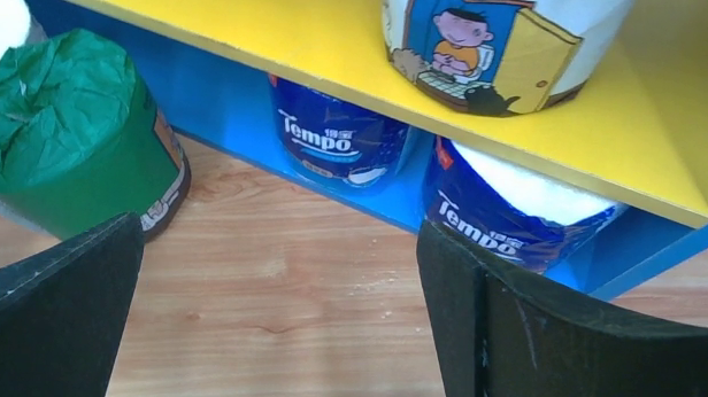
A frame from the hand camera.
Where should a robot be, left or right of the green-wrapped paper roll, to push it away from the side edge of the picture it's nearest? left
Would pulling the green-wrapped paper roll to the right bring it closer to the centre of the photo? yes
